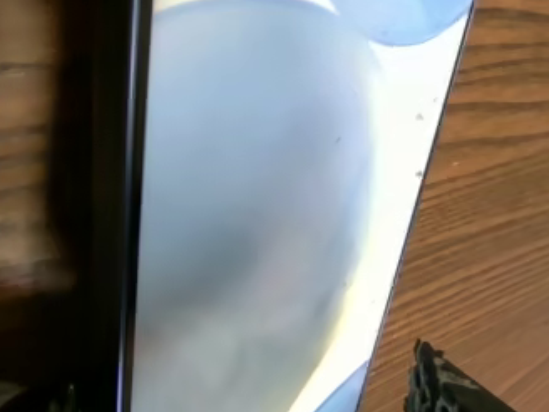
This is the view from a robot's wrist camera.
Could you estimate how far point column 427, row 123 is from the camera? ~10.4 centimetres
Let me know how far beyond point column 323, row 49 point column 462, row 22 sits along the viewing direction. ~2.0 centimetres
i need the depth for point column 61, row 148 ~7.6 centimetres
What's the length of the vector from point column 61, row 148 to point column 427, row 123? ~6.6 centimetres
